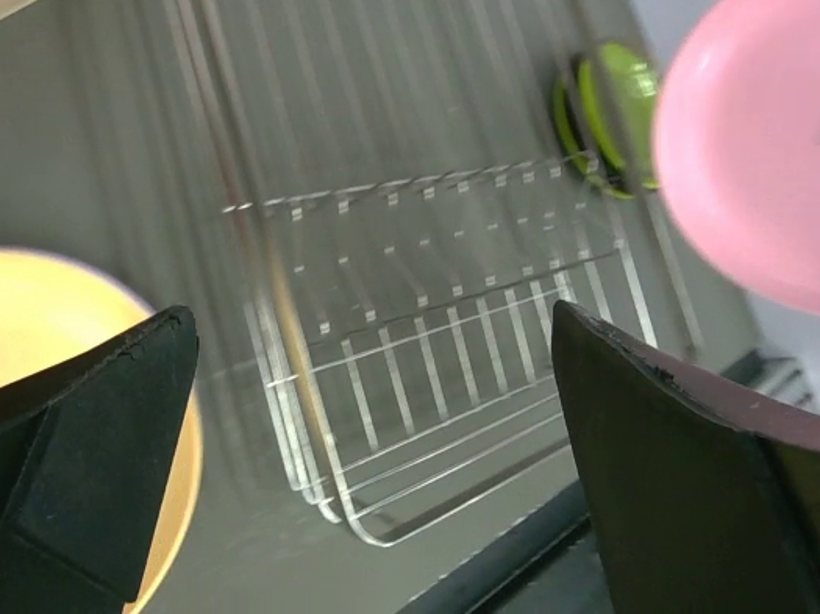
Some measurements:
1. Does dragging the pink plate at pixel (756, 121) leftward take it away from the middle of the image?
No.
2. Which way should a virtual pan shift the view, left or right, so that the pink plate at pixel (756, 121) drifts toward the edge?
Left.
